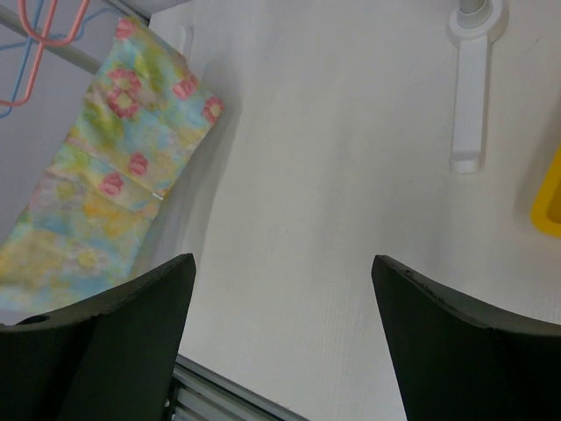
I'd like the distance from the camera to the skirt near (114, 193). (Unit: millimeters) about 500 mm
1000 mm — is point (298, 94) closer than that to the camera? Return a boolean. true
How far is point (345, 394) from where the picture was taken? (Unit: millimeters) about 437 mm
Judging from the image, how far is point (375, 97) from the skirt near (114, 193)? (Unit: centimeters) about 39.7 cm
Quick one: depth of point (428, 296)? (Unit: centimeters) about 9.8 cm
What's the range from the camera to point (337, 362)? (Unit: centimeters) about 44.8 cm
